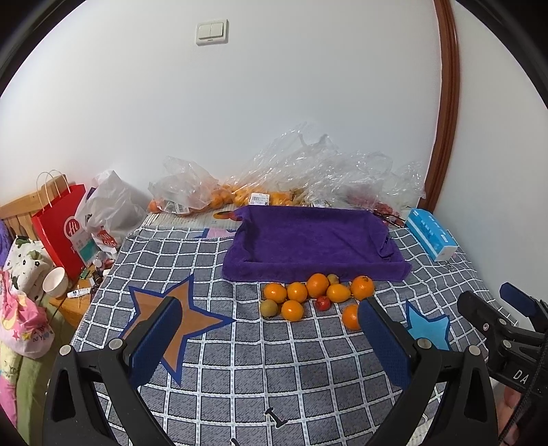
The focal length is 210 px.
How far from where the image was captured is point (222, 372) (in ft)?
0.74

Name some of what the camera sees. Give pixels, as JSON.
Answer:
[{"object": "red paper bag", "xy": [65, 226]}]

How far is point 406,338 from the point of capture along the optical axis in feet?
0.22

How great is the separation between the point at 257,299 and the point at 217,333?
0.291 feet

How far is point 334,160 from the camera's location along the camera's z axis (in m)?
0.50

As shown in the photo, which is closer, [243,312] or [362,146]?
[243,312]

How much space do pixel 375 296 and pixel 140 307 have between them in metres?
0.41

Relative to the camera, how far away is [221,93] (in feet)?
1.54

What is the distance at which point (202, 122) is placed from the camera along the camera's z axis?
0.52 m

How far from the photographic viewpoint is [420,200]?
68.3 centimetres

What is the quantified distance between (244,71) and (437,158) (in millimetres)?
713

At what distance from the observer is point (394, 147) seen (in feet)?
1.88

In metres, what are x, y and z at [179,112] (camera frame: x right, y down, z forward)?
(-0.262, -0.363, 0.488)

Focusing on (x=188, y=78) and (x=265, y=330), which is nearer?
(x=265, y=330)

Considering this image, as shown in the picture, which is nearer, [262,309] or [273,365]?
[273,365]

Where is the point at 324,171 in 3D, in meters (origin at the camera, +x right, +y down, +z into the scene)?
(0.143, -0.177, 0.527)

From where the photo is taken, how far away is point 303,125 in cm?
53.8

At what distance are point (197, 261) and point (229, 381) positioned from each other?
242 millimetres
